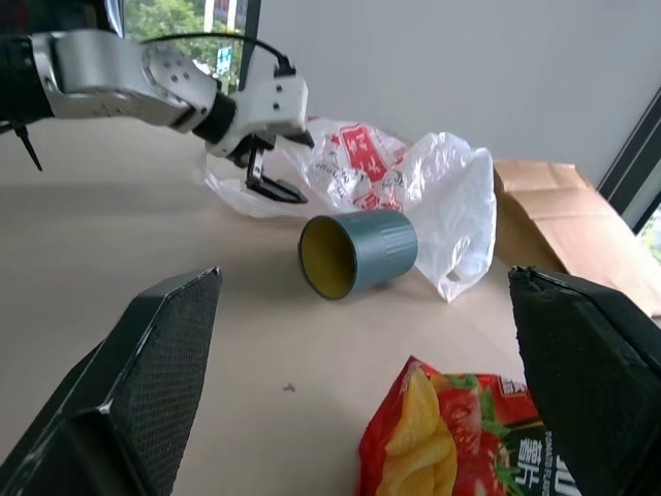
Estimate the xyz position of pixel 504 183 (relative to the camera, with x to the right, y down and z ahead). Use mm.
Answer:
(220, -80, 500)

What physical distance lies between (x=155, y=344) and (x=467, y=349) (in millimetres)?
330

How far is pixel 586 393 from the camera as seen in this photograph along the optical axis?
0.069 metres

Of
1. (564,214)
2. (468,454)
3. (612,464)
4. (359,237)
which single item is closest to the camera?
(612,464)

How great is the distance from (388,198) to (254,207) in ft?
0.520

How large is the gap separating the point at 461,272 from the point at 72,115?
0.365 metres

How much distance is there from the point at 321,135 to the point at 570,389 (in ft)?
1.527

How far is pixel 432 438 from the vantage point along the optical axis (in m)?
0.218

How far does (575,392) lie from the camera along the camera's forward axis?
72 mm

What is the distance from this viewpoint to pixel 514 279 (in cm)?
9.7

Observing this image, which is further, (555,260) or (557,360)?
(555,260)

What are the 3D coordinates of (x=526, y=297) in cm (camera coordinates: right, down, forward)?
(4.5, 1.1, 9.2)

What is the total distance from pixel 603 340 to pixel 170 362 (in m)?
0.072

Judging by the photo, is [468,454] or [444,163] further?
[444,163]

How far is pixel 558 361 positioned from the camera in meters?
0.078

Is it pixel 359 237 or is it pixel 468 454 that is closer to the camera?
pixel 468 454

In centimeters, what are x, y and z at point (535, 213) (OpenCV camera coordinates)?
(25.1, -4.2, 48.5)

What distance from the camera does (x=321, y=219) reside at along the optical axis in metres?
0.360

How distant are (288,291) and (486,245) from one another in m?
0.206

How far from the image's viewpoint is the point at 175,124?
35.8 centimetres

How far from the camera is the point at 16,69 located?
0.282 metres

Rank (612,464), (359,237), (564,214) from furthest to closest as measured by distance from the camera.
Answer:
(564,214)
(359,237)
(612,464)

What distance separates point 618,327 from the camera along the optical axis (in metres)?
0.066
